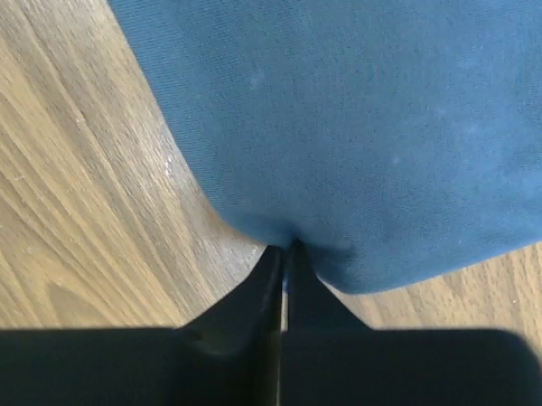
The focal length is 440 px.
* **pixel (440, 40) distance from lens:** 11.9 centimeters.
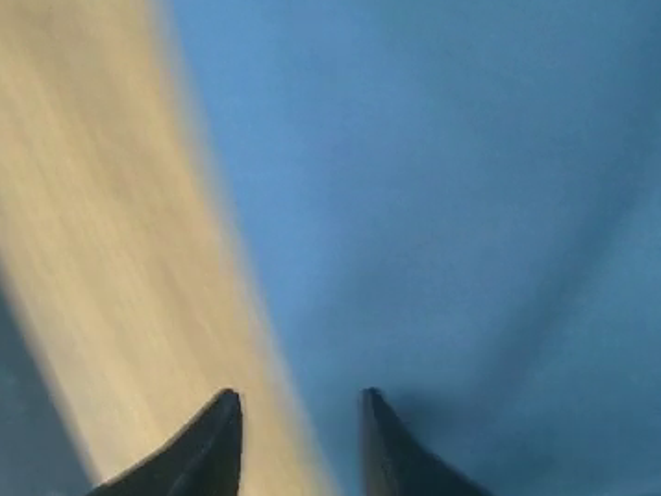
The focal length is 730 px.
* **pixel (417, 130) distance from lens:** 19.4 centimeters.
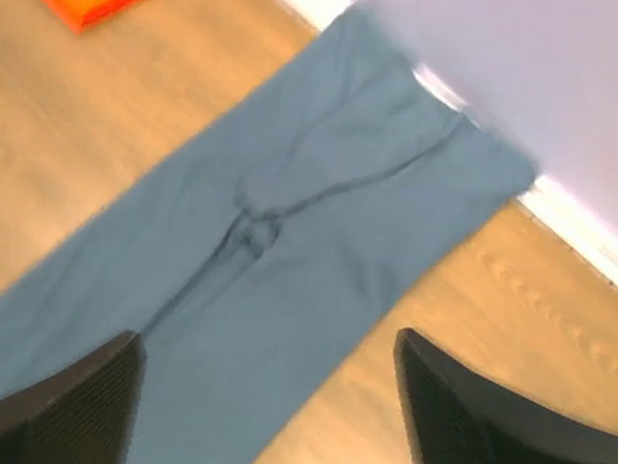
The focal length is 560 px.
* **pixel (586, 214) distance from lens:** 52.8 centimeters.
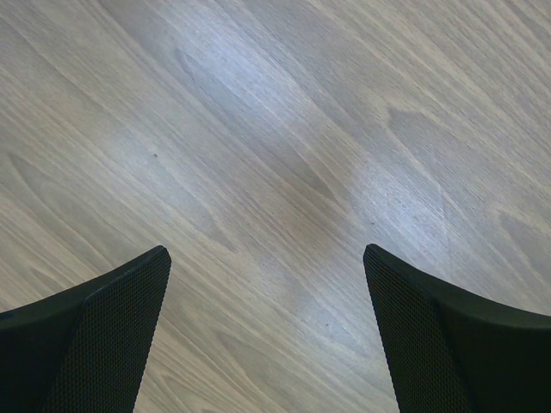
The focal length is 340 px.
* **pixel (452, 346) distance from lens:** 7.5 centimeters.
